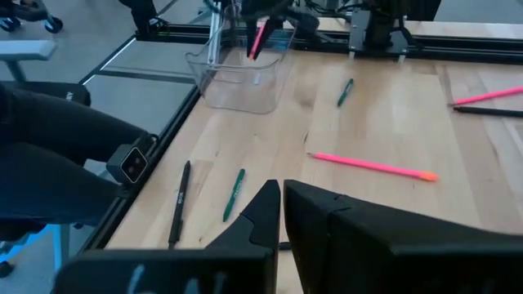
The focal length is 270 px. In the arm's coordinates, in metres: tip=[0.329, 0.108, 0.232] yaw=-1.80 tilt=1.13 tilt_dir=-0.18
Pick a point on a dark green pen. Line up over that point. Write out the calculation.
Dark green pen: pixel (242, 171)
Where the gripper would land: below the image
Offset right in the image ≈ -0.062 m
Offset up in the image ≈ 0.202 m
Image right, in the arm's axes = (cos(yaw), sin(yaw)) = (cos(-1.80), sin(-1.80)) = (-0.227, -0.974)
Image up, in the arm's axes = (-sin(yaw), cos(yaw)) = (0.974, -0.227)
Move = offset right * image right + offset up * image up = -0.062 * (-0.227, -0.974) + 0.202 * (0.974, -0.227) = (0.211, 0.015) m
Goal = tip + move = (0.329, 0.108) + (0.211, 0.015) = (0.540, 0.123) m
Distance to move = sqrt(0.211^2 + 0.015^2) = 0.212 m
Already lined up (within 0.02 m)? 0.212 >= 0.02, so no
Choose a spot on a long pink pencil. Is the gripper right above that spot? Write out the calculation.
Long pink pencil: pixel (427, 175)
Where the gripper would land: below the image
Offset right in the image ≈ 0.213 m
Offset up in the image ≈ 0.178 m
Image right, in the arm's axes = (cos(yaw), sin(yaw)) = (cos(-1.80), sin(-1.80)) = (-0.227, -0.974)
Image up, in the arm's axes = (-sin(yaw), cos(yaw)) = (0.974, -0.227)
Move = offset right * image right + offset up * image up = 0.213 * (-0.227, -0.974) + 0.178 * (0.974, -0.227) = (0.125, -0.248) m
Goal = tip + move = (0.329, 0.108) + (0.125, -0.248) = (0.454, -0.140) m
Distance to move = sqrt(0.125^2 + (-0.248)^2) = 0.278 m
Lined up (within 0.02 m)? 0.278 >= 0.02, so no
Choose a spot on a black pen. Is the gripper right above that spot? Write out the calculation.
Black pen: pixel (176, 224)
Where the gripper would land: below the image
Offset right in the image ≈ -0.148 m
Offset up in the image ≈ 0.114 m
Image right, in the arm's axes = (cos(yaw), sin(yaw)) = (cos(-1.80), sin(-1.80)) = (-0.227, -0.974)
Image up, in the arm's axes = (-sin(yaw), cos(yaw)) = (0.974, -0.227)
Move = offset right * image right + offset up * image up = -0.148 * (-0.227, -0.974) + 0.114 * (0.974, -0.227) = (0.145, 0.118) m
Goal = tip + move = (0.329, 0.108) + (0.145, 0.118) = (0.474, 0.226) m
Distance to move = sqrt(0.145^2 + 0.118^2) = 0.187 m
Lined up (within 0.02 m)? 0.187 >= 0.02, so no
